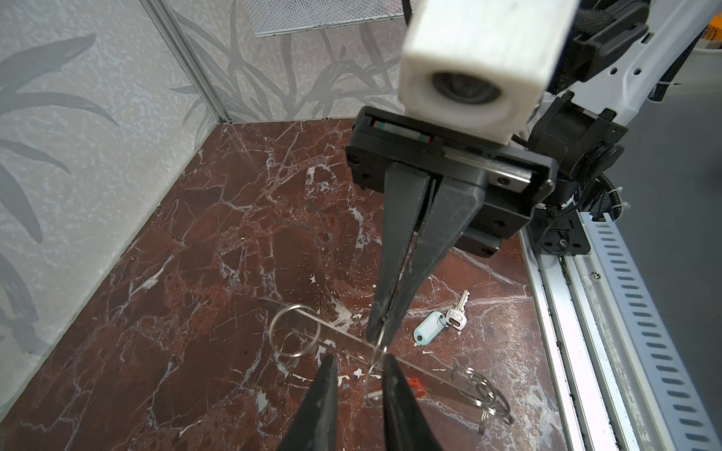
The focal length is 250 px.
Operator: In the frame, is the white-tagged key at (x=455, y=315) left or right of the gripper jaws?
Robot: Right
Operator: is the smooth pale plastic tag farther than 13 cm from the gripper fingertips, measured straight-line? True or false?
Robot: True
